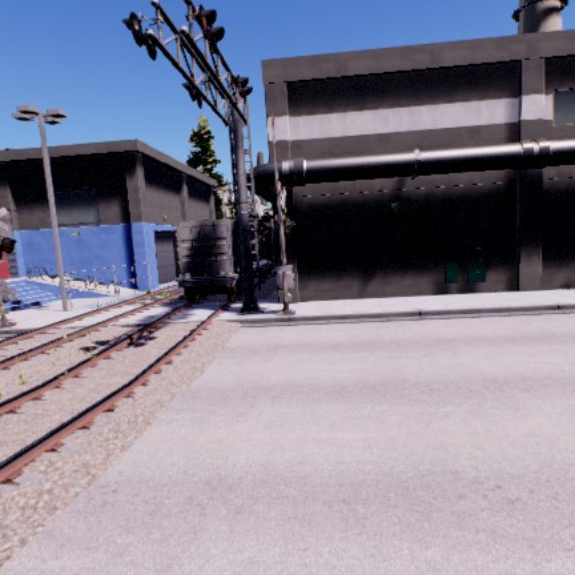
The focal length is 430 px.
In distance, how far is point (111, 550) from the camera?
15.0 ft

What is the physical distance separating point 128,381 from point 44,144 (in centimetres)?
1667

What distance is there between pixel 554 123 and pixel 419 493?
63.8 feet

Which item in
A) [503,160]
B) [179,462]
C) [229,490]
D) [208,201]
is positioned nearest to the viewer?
[229,490]

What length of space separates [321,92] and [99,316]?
1444 cm

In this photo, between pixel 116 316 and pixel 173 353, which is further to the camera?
pixel 116 316

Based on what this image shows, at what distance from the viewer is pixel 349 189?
19679mm

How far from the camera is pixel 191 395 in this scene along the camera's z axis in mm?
9216

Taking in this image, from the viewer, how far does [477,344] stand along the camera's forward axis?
11.9m

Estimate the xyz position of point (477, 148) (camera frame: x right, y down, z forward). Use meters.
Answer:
(7.88, -5.75, 17.77)

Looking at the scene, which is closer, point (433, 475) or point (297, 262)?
point (433, 475)

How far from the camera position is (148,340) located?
14.4 metres

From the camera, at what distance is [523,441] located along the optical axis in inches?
250

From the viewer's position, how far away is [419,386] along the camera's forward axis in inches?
350

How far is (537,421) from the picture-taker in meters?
6.96

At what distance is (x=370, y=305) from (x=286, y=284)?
3838 mm

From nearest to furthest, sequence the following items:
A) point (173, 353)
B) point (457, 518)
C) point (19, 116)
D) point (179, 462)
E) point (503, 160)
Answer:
point (457, 518)
point (179, 462)
point (173, 353)
point (503, 160)
point (19, 116)

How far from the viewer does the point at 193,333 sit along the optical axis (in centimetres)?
1435

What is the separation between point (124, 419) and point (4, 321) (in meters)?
13.9

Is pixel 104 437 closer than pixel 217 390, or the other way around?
pixel 104 437

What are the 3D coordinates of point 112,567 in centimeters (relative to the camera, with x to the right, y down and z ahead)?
(-180, 288, 431)

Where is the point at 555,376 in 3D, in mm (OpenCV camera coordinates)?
(5732, 1906, 9016)

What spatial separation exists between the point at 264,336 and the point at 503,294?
443 inches
